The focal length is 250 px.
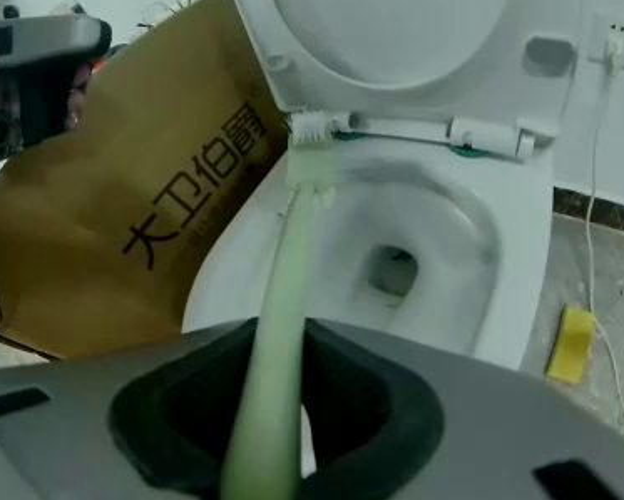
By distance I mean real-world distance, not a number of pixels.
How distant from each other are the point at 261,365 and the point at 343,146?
1.014 feet

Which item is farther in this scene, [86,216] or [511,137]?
[86,216]

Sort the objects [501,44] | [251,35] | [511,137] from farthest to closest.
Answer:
[251,35], [511,137], [501,44]

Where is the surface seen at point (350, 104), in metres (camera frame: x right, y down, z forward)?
(0.053, -0.181, 0.283)

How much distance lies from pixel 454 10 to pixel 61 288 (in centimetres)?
55.9

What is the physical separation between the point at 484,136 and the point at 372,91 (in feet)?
0.427

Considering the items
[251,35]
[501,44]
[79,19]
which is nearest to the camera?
[79,19]

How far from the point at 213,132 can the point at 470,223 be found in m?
0.398

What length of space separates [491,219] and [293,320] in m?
0.223

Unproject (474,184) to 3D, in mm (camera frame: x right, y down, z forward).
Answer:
(173, -61, 241)

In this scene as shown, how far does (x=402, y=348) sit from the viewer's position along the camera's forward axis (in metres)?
0.086

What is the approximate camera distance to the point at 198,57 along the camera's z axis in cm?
28.5

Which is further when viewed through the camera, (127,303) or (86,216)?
(127,303)

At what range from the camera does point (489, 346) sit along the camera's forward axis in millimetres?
180

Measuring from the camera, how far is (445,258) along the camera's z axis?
13.32 inches

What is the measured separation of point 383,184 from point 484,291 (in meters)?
0.192

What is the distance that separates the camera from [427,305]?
36.1cm

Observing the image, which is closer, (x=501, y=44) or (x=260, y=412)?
(x=260, y=412)

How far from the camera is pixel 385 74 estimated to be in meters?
0.224

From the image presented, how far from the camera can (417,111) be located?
245mm

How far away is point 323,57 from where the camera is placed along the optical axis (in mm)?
236

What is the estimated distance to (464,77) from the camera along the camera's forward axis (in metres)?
0.178

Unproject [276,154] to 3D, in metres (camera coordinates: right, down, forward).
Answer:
(-0.070, -0.190, 0.479)
